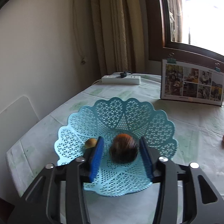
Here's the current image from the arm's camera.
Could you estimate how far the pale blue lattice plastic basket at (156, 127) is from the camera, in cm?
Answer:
20.1 cm from the camera.
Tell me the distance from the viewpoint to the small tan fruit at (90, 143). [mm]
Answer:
I'd say 199 mm.
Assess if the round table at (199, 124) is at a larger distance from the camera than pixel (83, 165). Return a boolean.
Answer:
True
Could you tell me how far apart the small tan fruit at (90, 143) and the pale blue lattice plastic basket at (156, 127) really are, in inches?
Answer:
About 5.3 in.
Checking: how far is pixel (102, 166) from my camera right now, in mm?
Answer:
Roughly 177 mm.
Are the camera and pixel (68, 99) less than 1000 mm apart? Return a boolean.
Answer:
True
